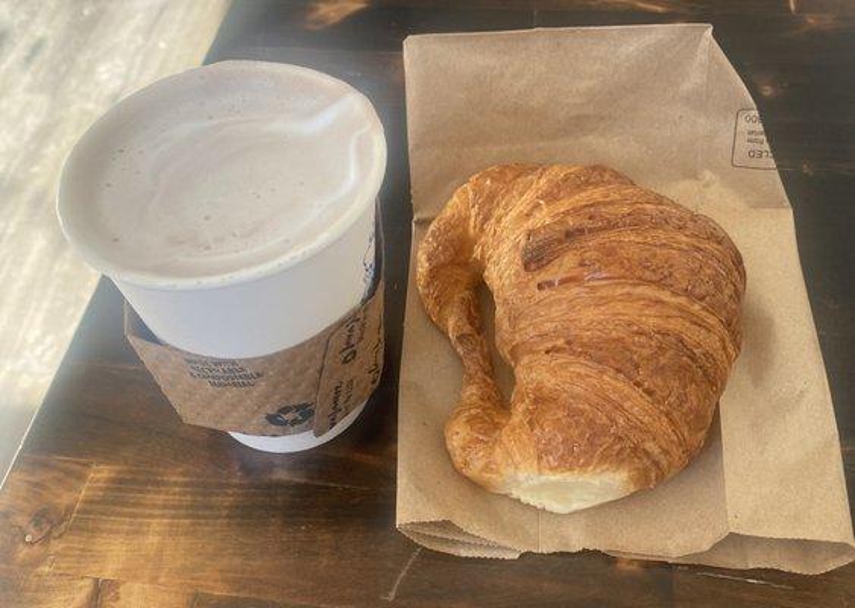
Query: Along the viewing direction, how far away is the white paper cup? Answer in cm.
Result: 38.8 cm
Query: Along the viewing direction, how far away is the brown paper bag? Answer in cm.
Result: 51.8 cm
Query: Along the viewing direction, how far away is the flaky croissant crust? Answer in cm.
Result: 42.7 cm
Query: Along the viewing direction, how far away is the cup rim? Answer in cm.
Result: 35.8 cm
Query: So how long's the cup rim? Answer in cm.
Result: 9.5 cm
